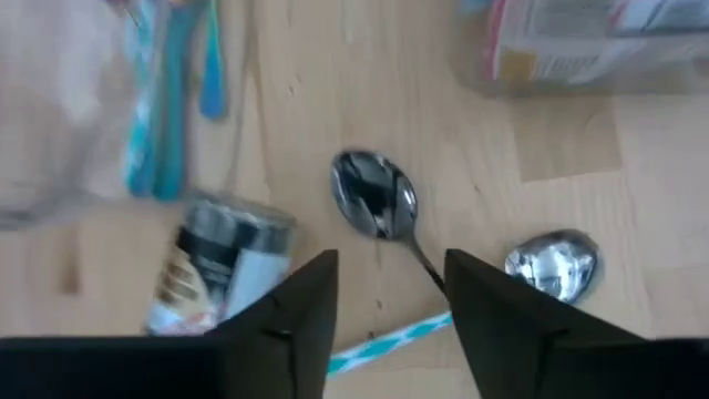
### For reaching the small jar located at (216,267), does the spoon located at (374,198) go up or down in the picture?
down

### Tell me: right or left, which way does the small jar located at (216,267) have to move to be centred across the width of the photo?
right

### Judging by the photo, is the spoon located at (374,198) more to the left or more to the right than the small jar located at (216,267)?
right

